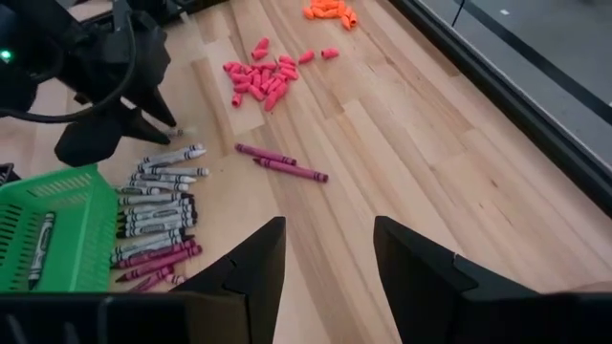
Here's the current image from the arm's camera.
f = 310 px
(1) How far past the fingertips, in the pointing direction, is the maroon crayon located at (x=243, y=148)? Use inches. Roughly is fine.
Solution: The maroon crayon located at (x=243, y=148) is 10 in ahead.
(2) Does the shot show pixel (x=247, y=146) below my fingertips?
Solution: No.
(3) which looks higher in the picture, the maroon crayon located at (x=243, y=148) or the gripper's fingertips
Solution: The maroon crayon located at (x=243, y=148) is higher in the picture.
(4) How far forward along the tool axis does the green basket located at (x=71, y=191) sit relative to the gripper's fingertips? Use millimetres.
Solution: It's 223 mm.
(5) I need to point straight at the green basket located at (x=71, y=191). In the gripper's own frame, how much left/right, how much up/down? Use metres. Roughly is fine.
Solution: To center the green basket located at (x=71, y=191) on the tool axis, the gripper moves 0.27 m to the left and 0.09 m down.
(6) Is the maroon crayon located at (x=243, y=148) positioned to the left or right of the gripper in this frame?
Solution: For the maroon crayon located at (x=243, y=148), it's left.
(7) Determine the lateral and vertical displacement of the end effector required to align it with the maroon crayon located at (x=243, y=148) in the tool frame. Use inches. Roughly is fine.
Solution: Aligning the claw with the maroon crayon located at (x=243, y=148) in the gripper frame takes 3 in to the left and 2 in down.
